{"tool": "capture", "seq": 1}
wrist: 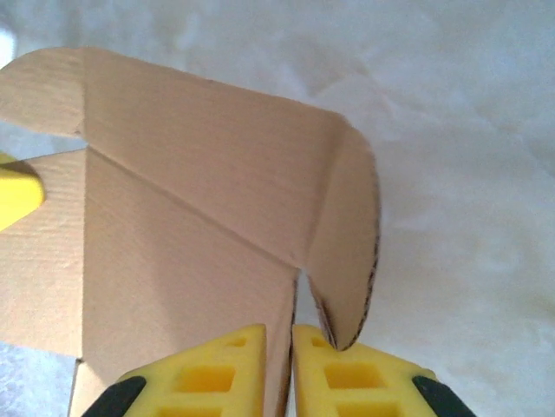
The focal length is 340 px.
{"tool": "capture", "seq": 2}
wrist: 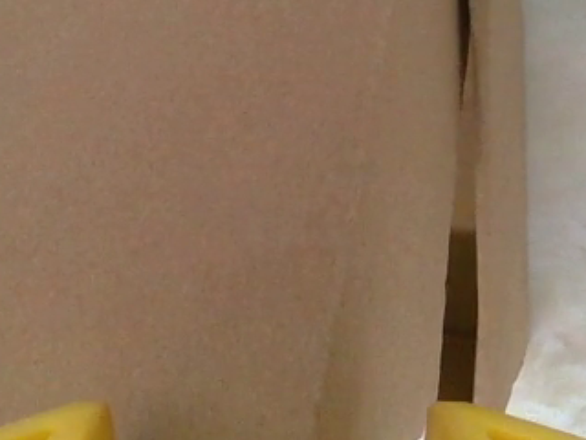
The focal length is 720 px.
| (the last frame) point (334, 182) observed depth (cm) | 10.1 |
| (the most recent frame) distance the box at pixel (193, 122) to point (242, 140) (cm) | 1.1 |
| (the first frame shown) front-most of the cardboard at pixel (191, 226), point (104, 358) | cardboard at pixel (191, 226) |
